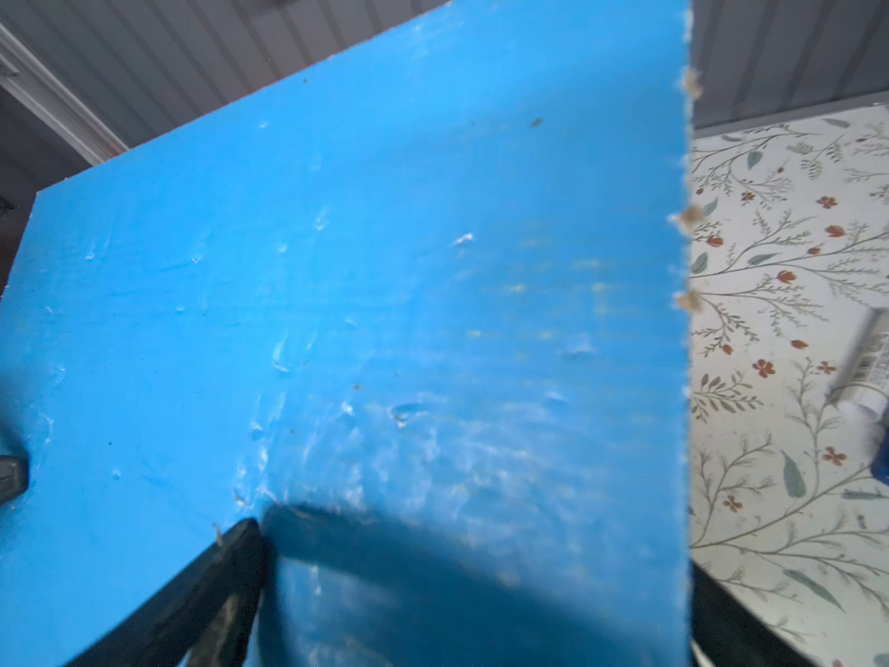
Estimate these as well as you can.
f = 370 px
Is the white tube at (883, 357) still farther away than 4 in along the line the tool tip is pointing? True or false?
Answer:
True.
What's the sideways correction so the jaws line up with the white tube at (883, 357)?
Answer:
Right: 14.1 in.
